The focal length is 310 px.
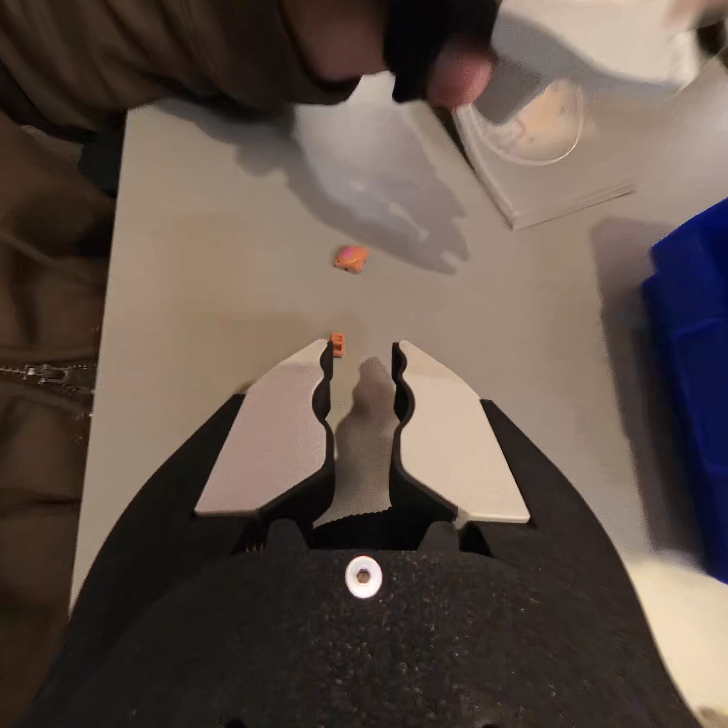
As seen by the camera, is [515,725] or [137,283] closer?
[515,725]

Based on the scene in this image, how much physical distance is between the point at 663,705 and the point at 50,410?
23.8 centimetres

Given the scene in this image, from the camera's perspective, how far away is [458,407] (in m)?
0.091

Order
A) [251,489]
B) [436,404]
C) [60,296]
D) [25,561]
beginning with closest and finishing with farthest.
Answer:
[251,489], [436,404], [25,561], [60,296]

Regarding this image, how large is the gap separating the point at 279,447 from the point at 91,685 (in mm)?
45

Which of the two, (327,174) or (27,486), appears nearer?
(27,486)

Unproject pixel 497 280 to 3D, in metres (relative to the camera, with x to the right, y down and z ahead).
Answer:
(0.093, -0.058, 0.213)

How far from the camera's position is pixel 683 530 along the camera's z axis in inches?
6.88

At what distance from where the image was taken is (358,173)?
0.227 metres

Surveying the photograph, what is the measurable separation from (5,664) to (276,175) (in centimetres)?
30.1

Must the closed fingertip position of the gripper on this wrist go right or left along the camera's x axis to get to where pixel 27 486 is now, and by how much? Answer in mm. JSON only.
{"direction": "left", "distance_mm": 165}

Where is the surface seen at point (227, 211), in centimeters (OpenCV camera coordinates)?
(-9.2, -10.3, 20.6)

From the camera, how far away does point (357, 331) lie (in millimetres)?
190

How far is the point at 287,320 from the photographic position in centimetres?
18.7

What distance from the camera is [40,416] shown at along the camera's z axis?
0.157 meters

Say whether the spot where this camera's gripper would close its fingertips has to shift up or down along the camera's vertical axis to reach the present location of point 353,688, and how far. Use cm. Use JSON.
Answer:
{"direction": "down", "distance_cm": 5.0}

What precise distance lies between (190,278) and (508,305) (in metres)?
0.206

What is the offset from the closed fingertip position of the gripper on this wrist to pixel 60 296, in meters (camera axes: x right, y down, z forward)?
(-0.173, -0.030, 0.030)

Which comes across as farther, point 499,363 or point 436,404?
point 499,363

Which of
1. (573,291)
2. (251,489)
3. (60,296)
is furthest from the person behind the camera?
(573,291)

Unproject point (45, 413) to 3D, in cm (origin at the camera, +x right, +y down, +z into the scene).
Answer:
(-16.6, 2.6, 15.9)

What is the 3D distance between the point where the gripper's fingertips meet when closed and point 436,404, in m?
0.060

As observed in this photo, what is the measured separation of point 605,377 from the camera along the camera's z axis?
0.652 ft

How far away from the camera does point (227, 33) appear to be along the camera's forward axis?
0.529 feet

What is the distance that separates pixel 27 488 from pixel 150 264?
0.437 feet

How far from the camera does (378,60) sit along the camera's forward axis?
152mm

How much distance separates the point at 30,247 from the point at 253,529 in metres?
0.200
